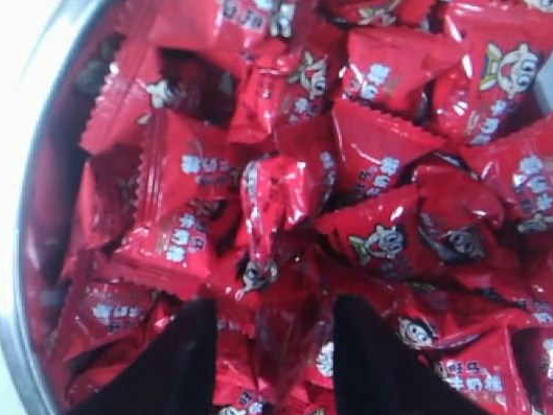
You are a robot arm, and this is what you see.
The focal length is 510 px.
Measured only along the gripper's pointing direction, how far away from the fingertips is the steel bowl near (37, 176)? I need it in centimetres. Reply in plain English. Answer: Along the tool axis, the steel bowl near (37, 176) sits beyond the tool tip by 1.9 centimetres.
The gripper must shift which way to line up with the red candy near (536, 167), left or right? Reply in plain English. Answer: To line up with the red candy near (536, 167), the gripper must shift right.
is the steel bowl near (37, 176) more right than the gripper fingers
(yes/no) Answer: no
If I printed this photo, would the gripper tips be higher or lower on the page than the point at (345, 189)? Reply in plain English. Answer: In the photo, the gripper tips appear lower than the point at (345, 189).
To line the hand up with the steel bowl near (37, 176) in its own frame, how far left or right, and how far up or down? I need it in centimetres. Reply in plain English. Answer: Aligning the claw with the steel bowl near (37, 176) in the end effector's frame takes 5.8 centimetres to the left and 3.2 centimetres up.
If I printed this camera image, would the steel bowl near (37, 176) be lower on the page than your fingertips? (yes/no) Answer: No.
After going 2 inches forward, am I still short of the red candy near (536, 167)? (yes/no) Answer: no
